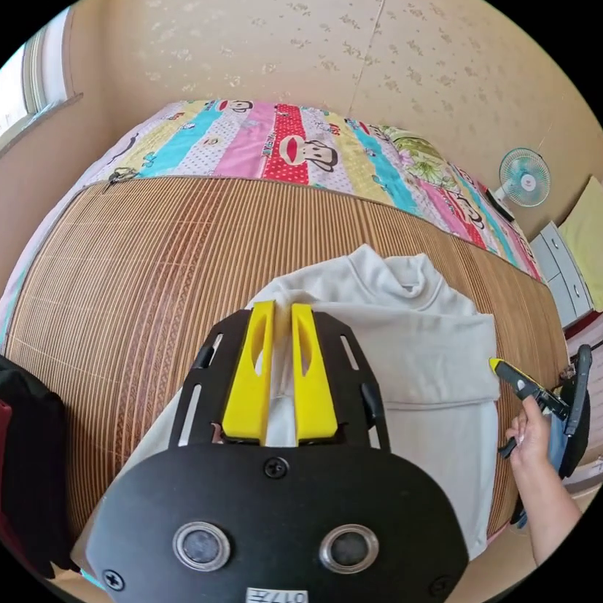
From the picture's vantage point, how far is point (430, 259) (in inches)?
15.73

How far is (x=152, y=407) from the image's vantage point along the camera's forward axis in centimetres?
18.2

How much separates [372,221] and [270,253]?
241mm

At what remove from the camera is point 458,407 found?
25.5cm

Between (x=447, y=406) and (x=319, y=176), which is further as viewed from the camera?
(x=319, y=176)

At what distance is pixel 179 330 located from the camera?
9.05 inches

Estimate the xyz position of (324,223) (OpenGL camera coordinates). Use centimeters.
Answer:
(4.5, 14.5, -36.6)

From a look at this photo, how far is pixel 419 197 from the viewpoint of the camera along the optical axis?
55.0cm

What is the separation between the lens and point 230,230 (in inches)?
12.53

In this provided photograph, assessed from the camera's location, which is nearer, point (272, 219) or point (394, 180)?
point (272, 219)

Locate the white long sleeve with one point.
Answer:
[436,359]

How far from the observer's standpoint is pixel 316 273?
11.16 inches

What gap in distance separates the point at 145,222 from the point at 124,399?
0.987 feet

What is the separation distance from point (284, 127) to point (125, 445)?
919 mm

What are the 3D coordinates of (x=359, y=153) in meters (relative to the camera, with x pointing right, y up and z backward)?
(0.208, 0.506, -0.588)

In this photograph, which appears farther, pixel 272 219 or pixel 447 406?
pixel 272 219

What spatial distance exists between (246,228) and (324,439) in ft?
1.08

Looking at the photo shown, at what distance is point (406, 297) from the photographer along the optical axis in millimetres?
296
